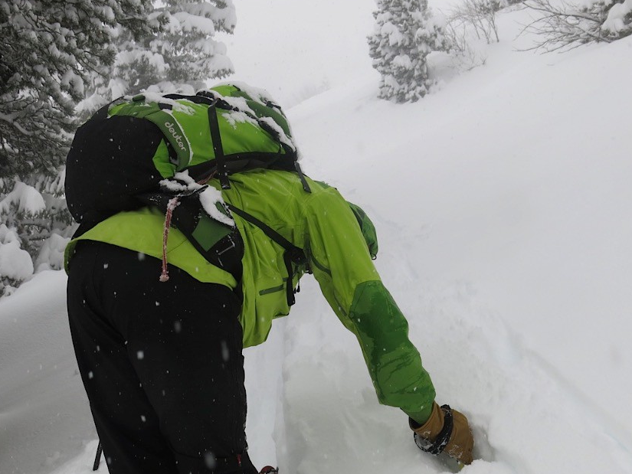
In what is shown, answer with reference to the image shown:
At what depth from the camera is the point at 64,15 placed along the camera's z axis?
180 inches

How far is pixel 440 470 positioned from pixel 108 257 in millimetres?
1738

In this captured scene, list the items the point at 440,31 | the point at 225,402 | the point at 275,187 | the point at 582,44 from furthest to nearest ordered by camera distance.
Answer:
the point at 440,31 > the point at 582,44 > the point at 275,187 > the point at 225,402

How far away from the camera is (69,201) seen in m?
1.69

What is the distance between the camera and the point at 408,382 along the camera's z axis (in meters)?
1.94

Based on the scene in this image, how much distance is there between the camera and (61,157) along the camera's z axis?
5447 mm

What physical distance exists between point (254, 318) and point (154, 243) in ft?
1.51

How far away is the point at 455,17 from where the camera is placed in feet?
88.2

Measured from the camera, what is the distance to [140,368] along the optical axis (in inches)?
58.3

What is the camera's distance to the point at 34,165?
17.8 ft

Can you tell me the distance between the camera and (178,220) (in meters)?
1.53

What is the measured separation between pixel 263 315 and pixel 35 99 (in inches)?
187

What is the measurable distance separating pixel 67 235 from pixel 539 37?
70.3 feet

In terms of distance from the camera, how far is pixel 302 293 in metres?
5.07

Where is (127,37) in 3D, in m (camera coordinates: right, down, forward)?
(-5.11, -5.41, 12.93)

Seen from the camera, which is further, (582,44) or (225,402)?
(582,44)

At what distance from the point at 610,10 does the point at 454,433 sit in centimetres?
1240

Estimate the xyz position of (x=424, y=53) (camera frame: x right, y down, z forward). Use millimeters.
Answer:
(5269, -8943, 23354)

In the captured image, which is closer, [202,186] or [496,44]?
[202,186]

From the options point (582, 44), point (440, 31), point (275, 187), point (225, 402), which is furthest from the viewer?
point (440, 31)

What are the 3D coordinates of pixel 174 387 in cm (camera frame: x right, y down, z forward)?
(-43, 46, 145)

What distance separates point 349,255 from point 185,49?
44.9 ft

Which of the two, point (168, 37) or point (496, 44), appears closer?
point (168, 37)
